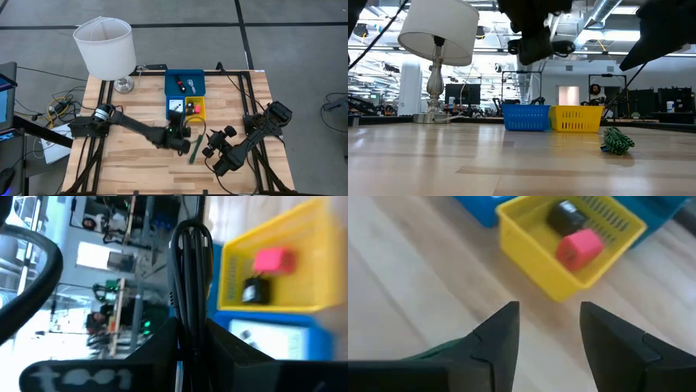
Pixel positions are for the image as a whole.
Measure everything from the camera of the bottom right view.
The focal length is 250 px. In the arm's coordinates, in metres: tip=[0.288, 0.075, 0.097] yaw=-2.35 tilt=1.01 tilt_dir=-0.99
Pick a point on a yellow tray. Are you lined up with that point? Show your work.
Yellow tray: pixel (548, 272)
Where the gripper would land if it went straight down: (492, 372)
Gap right in the picture ~ 0.039 m
Gap up in the picture ~ 0.085 m
Picture right, in the arm's axes = (cos(yaw), sin(yaw)) = (cos(-2.35), sin(-2.35)) = (-0.703, -0.711)
Picture up, in the arm's axes = (-sin(yaw), cos(yaw)) = (0.711, -0.703)
Move = gap right * picture right + gap up * picture up = 0.039 * (-0.703, -0.711) + 0.085 * (0.711, -0.703) = (0.033, -0.087) m
Goal = tip + move = (0.288, 0.075) + (0.033, -0.087) = (0.321, -0.012) m
Distance to move = sqrt(0.033**2 + (-0.087)**2) = 0.093 m
Lined up (within 0.02 m)? 0.093 >= 0.02, so no
